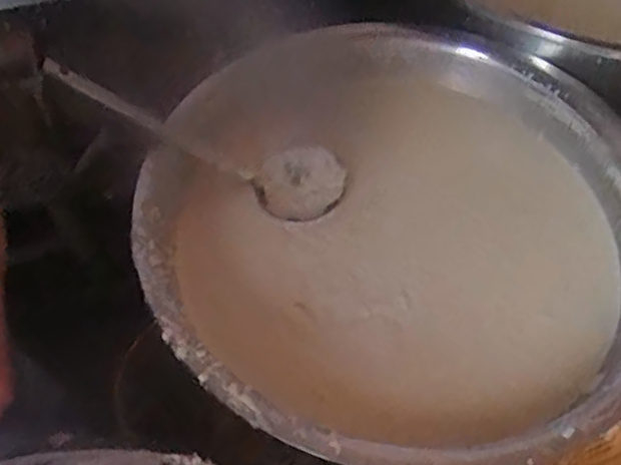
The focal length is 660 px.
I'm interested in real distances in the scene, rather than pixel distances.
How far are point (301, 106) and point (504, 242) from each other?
1.004 ft

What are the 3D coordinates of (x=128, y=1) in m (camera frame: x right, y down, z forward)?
(-0.333, -0.423, 1.203)

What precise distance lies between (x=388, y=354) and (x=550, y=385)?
15.9 cm

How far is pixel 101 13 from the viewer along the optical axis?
119.8 centimetres

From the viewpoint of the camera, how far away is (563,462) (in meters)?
0.67

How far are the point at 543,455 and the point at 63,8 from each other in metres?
1.07

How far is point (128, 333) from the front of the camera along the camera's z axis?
1.21 m

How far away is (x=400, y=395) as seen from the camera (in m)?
0.64

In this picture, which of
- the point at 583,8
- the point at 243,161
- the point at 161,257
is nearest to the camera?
the point at 161,257

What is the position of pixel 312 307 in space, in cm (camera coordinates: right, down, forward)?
(0.2, 7.8, 68.9)

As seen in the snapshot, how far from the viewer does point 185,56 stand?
1.21m

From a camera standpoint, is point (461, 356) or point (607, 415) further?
point (461, 356)

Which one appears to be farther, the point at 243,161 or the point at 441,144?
the point at 441,144

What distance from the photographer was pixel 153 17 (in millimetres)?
1210

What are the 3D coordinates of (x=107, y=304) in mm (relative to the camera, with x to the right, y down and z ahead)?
(-373, 132, 1209)

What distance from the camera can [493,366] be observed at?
0.66 m

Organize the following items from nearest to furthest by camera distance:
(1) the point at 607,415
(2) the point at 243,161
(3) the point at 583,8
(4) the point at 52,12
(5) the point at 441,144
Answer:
1. (1) the point at 607,415
2. (2) the point at 243,161
3. (5) the point at 441,144
4. (3) the point at 583,8
5. (4) the point at 52,12

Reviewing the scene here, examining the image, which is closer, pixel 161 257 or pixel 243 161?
pixel 161 257

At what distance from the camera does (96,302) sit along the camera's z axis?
120.6 cm

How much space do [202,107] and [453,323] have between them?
37.9 cm

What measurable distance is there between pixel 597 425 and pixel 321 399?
24.2cm

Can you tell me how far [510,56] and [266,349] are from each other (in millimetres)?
478

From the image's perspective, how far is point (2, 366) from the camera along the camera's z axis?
0.40 meters
